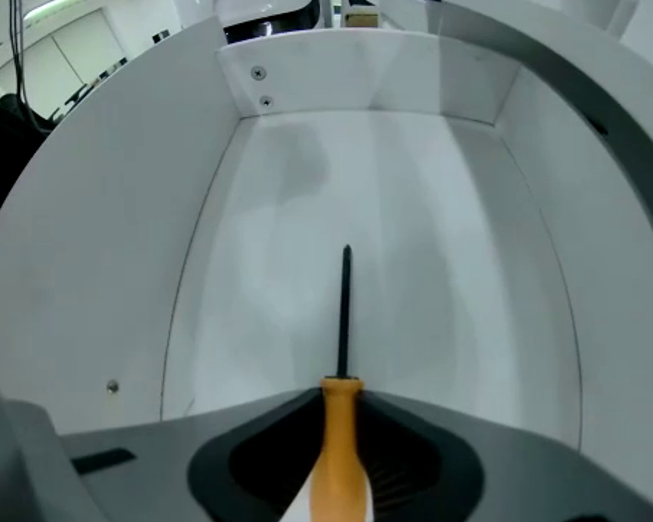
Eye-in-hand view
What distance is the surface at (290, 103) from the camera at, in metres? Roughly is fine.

Looks like 0.20 m.

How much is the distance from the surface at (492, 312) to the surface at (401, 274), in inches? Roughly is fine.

It comes to 3 in.

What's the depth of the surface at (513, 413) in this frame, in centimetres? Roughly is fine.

I'd estimate 9 cm.

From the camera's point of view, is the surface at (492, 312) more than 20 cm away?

no

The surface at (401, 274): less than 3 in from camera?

no

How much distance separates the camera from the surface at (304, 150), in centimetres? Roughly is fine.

Its depth is about 19 cm.

